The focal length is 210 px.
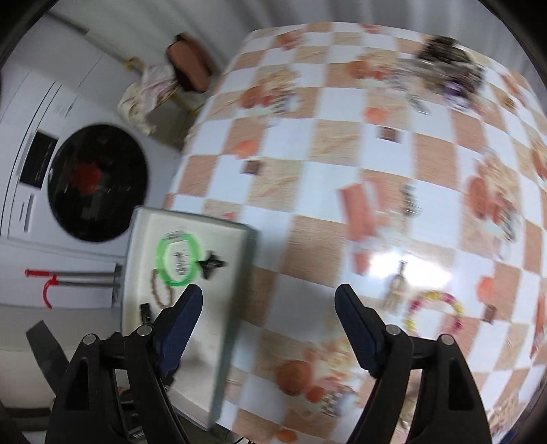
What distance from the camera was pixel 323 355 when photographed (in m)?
0.190

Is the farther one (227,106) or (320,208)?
(227,106)

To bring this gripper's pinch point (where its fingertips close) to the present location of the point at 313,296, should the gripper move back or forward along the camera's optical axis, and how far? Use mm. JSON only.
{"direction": "forward", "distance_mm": 78}

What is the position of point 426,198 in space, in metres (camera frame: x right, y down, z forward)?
(0.168, -0.036, 0.175)

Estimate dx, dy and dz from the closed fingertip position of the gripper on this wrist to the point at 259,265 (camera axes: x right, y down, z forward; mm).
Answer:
(-10, 0, 105)

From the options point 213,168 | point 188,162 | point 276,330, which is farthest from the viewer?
point 188,162

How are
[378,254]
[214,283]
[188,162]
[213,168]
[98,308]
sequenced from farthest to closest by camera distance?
[98,308], [188,162], [213,168], [214,283], [378,254]

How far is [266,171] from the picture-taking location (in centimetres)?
25.1

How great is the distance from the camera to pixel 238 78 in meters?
0.305

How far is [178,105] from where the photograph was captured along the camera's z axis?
1.097 m

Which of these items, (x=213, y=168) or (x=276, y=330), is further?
(x=213, y=168)

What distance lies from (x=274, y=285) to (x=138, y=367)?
182 millimetres

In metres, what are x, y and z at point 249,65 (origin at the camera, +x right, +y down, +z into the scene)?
(-0.035, -0.318, 0.304)

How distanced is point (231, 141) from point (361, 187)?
188 mm

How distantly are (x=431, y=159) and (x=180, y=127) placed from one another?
1395 millimetres

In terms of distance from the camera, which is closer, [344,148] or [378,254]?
[378,254]

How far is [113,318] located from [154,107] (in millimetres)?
883

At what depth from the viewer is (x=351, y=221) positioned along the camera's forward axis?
205 mm

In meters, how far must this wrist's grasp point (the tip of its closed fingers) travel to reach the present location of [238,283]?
0.102

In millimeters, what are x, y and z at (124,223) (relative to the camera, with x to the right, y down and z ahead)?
(-638, -42, 778)

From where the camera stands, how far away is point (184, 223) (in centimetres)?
28.0

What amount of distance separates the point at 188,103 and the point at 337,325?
1374 mm

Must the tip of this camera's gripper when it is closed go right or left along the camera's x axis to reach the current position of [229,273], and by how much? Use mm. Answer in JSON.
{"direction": "left", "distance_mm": 46}

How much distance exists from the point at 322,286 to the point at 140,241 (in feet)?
0.941

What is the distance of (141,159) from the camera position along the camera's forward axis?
0.782 meters

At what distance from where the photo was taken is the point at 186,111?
1.175 m

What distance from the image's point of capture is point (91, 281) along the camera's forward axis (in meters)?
0.518
